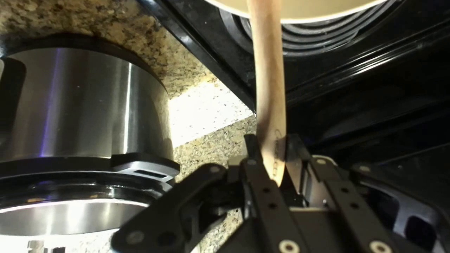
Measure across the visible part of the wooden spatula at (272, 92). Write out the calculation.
True size ≈ 1.7 cm
Edge pixels: (256, 93), (284, 92)
Size in the image = √((284 - 256)² + (93 - 92)²) = 28 px
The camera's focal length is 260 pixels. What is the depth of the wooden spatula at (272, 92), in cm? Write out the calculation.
Distance = focal length × true size / size in the image = 260 × 1.7 / 28 = 15.8 cm
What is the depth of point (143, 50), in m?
0.370
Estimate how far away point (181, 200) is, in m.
0.098
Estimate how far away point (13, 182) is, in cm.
22.8
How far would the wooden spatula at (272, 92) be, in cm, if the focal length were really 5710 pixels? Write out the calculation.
Distance = focal length × true size / size in the image = 5710 × 1.7 / 28 = 346.7 cm
